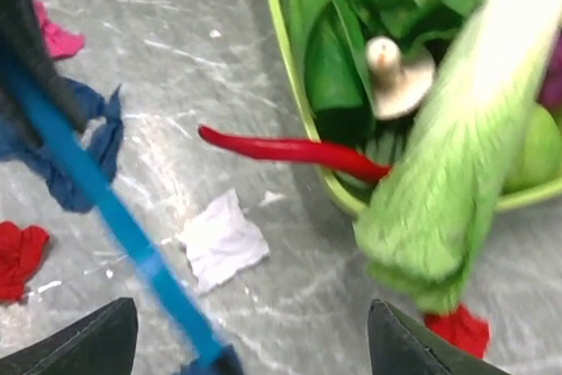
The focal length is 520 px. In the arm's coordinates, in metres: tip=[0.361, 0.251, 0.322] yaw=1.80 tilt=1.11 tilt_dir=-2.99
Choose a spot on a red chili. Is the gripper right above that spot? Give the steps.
Red chili: pixel (285, 149)
Going straight down, the gripper lands at: (215, 352)
Error right in the image ≈ 0.045 m
Error up in the image ≈ 0.144 m
Image right, in the arm's axes = (cos(yaw), sin(yaw)) = (cos(1.80), sin(1.80)) = (-0.227, 0.974)
Image up, in the arm's axes = (-sin(yaw), cos(yaw)) = (-0.974, -0.227)
Move = error right × image right + error up × image up = 0.045 × (-0.227, 0.974) + 0.144 × (-0.974, -0.227) = (-0.150, 0.011) m
New position = tip + move = (0.361, 0.251) + (-0.150, 0.011) = (0.211, 0.262) m
Distance to move = √((-0.150)² + 0.011²) = 0.150 m
Lined up (within 0.02 m)? 0.150 ≥ 0.02, so no
